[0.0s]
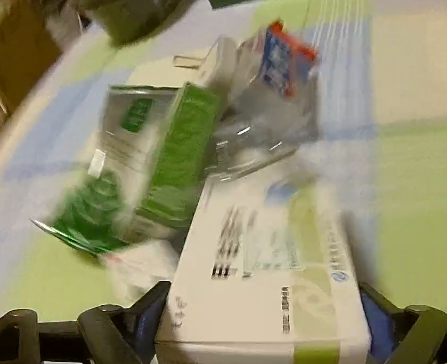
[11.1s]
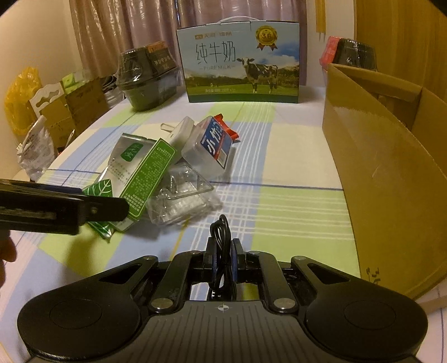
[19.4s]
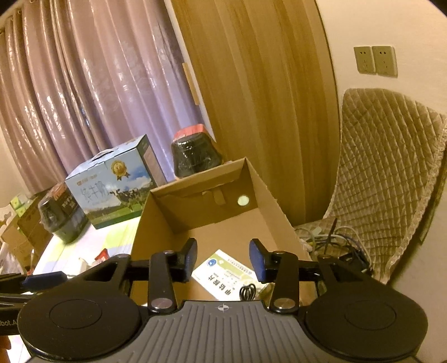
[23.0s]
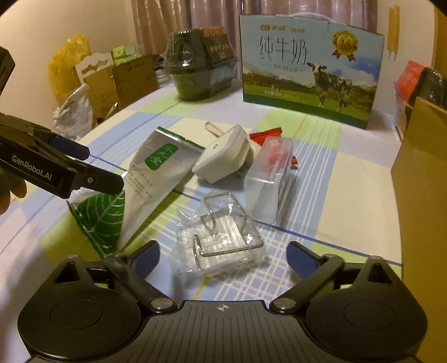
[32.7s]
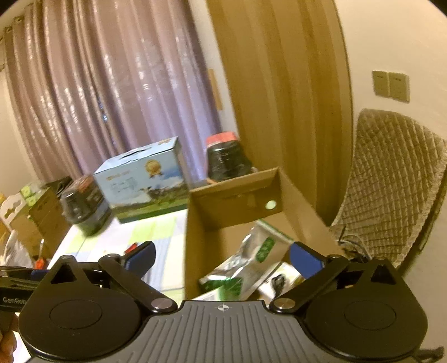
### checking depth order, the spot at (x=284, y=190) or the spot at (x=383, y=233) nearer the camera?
The spot at (x=284, y=190).

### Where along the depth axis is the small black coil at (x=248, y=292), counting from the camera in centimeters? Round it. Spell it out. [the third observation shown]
Twenty-seven centimetres.

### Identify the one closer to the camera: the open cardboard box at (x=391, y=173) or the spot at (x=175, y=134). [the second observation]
The open cardboard box at (x=391, y=173).

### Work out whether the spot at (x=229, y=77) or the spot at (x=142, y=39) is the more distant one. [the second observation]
The spot at (x=142, y=39).

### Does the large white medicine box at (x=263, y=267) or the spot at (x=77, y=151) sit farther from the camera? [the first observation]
The spot at (x=77, y=151).

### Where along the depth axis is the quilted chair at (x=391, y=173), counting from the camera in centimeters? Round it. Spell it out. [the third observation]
Forty-four centimetres.

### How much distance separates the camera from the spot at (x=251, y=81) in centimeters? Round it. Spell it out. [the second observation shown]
Forty-three centimetres.

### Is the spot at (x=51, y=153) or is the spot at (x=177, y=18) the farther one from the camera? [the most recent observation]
The spot at (x=51, y=153).

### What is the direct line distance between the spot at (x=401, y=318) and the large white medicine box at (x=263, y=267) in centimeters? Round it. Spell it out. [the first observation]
Five centimetres.

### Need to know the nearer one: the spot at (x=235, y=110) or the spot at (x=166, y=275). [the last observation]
The spot at (x=166, y=275).

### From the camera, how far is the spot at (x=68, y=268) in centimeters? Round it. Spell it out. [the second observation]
Nineteen centimetres.

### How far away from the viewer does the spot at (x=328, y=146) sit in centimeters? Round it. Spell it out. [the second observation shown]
Thirty-one centimetres.

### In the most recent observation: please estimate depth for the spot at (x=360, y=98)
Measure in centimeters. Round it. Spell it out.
Sixty-three centimetres.

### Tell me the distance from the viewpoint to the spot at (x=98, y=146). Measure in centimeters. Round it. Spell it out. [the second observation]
Forty centimetres.

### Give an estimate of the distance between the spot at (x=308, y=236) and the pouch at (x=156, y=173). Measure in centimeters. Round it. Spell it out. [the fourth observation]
Seventeen centimetres.

